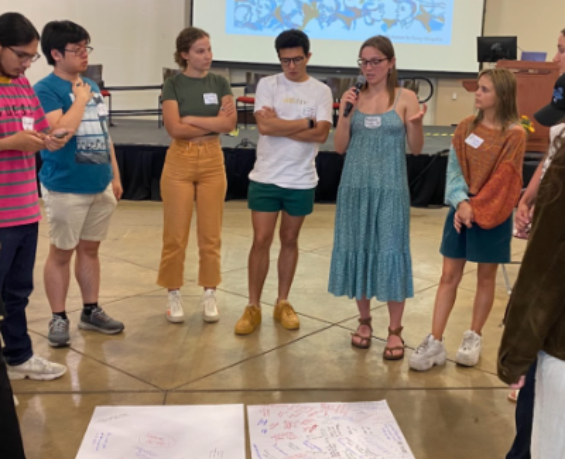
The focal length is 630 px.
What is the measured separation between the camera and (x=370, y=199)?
286 cm

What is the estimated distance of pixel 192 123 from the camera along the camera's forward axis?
3.10 meters

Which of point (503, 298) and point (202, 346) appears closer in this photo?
point (202, 346)

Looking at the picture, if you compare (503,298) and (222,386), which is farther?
(503,298)

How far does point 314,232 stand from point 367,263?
8.63 ft

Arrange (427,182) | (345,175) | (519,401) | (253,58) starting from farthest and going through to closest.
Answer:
(253,58) > (427,182) > (345,175) > (519,401)

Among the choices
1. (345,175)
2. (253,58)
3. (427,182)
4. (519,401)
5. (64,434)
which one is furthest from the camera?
(253,58)

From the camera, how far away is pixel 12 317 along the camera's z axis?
2.62m

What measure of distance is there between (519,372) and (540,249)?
290 millimetres

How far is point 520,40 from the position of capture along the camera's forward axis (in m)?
9.96

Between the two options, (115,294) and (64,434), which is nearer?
(64,434)

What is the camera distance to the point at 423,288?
4096 millimetres

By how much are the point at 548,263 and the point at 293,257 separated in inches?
80.7

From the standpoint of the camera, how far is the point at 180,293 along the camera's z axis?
373 centimetres

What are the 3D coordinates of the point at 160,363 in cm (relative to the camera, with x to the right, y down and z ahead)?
(-56, 62, 291)

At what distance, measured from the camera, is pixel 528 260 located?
4.39 feet

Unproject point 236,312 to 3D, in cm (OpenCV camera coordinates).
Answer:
(-26, 47, 360)

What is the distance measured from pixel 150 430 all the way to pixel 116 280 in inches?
77.1

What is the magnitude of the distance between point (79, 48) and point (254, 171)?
3.32 feet

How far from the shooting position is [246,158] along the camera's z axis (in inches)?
260

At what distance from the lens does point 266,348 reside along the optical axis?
3.10m

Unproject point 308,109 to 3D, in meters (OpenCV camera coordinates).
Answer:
(0.13, -0.60, 3.07)

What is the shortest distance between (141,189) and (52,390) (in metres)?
4.20
